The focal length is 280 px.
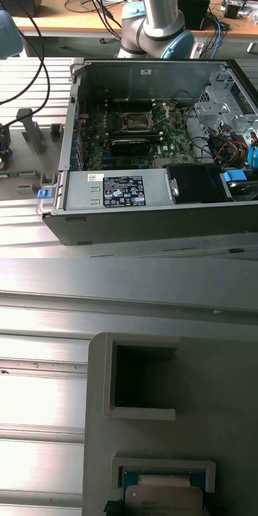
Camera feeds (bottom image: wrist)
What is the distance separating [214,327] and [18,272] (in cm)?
12.2

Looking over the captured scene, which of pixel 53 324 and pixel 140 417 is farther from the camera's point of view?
pixel 53 324

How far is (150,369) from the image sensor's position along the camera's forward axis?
16.2 centimetres

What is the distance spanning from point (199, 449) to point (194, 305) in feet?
0.286

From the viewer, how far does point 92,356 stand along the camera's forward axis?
0.165 meters

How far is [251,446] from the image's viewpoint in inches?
6.26

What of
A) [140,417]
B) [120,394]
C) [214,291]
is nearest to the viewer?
[140,417]

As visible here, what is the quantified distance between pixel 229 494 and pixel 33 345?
14.8 cm

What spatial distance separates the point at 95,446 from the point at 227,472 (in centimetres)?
8.0

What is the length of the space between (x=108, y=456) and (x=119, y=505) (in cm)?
3.2

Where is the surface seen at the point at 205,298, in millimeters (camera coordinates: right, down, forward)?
(47, -54, 169)

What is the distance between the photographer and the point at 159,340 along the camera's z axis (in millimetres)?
127

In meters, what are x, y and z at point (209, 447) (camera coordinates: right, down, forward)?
(0.048, 0.036, 0.160)

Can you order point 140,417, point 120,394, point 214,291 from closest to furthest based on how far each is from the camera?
point 140,417 < point 120,394 < point 214,291

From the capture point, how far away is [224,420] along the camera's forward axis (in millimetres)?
160

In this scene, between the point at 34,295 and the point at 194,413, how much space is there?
0.389 feet

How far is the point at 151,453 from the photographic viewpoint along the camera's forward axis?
16.0cm

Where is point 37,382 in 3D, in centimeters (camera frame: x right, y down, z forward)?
(-5.5, -0.2, 17.1)

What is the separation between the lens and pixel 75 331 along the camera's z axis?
171 millimetres

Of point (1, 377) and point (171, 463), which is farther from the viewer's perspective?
point (1, 377)

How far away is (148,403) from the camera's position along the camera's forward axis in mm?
161

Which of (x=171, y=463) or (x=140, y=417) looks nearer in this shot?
(x=140, y=417)

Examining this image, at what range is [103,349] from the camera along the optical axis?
6.42 inches
